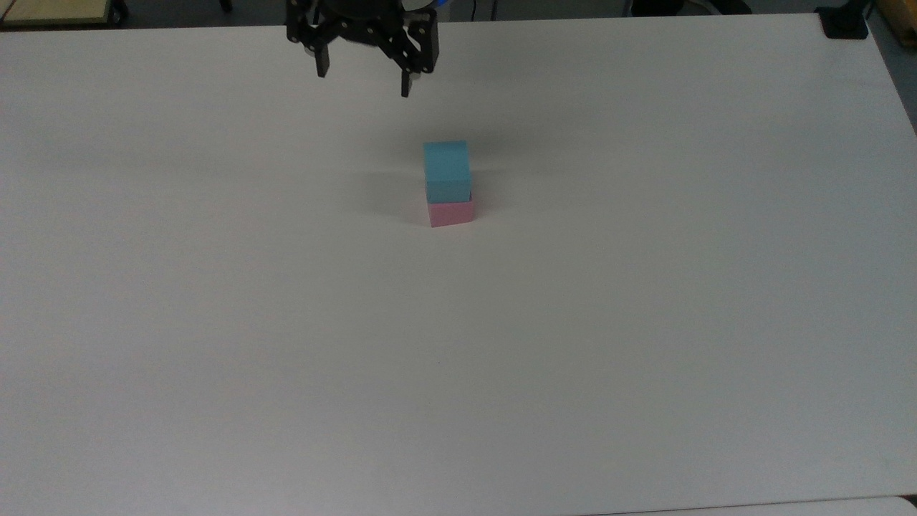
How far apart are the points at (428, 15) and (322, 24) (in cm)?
11.4
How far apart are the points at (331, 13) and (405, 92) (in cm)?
11.1
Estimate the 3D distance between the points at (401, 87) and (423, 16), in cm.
8.9
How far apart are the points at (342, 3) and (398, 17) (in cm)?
5.9
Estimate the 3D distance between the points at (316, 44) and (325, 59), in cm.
3.6
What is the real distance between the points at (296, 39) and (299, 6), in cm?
4.3
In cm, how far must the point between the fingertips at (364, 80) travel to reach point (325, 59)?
4.6
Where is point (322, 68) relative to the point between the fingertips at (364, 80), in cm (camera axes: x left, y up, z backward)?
4.3, 0.9, 1.5
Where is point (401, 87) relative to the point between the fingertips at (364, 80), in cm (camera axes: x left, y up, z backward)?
-4.2, -1.2, 1.9
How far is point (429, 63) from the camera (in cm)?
63.2
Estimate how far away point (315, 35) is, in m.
0.63
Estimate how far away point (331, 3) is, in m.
0.57
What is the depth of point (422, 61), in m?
0.63
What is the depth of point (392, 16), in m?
0.59
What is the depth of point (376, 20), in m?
0.60
